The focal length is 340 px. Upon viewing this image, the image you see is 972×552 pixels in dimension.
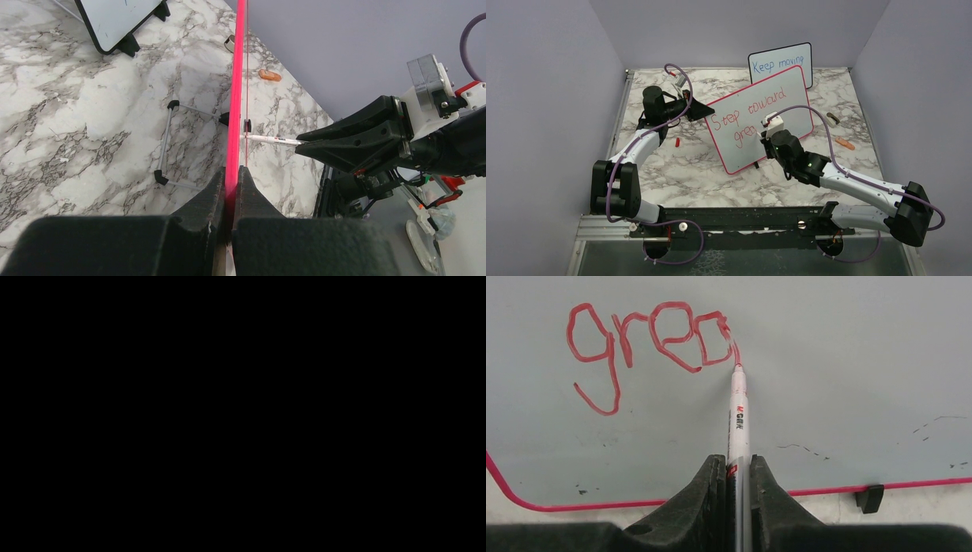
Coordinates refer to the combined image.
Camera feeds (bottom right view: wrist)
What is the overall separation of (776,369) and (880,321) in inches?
2.50

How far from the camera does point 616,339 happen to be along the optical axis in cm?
18.6

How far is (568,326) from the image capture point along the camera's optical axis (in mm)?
180

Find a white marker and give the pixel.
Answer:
(737, 418)

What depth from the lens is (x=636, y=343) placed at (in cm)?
18.7

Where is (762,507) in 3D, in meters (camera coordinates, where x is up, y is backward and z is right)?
(-0.024, -0.088, 0.009)

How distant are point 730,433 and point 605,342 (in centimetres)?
8.5

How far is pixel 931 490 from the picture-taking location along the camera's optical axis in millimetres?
304

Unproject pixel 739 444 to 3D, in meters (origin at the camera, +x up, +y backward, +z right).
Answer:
(-0.013, -0.151, 0.005)

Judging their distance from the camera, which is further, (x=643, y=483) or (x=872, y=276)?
(x=643, y=483)

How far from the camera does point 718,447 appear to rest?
0.768ft

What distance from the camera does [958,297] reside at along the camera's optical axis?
0.179 m

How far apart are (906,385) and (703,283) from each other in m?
0.141

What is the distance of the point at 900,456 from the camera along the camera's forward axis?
25.1 cm

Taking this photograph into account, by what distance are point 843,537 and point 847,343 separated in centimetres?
17.7

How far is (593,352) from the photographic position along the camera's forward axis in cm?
18.9
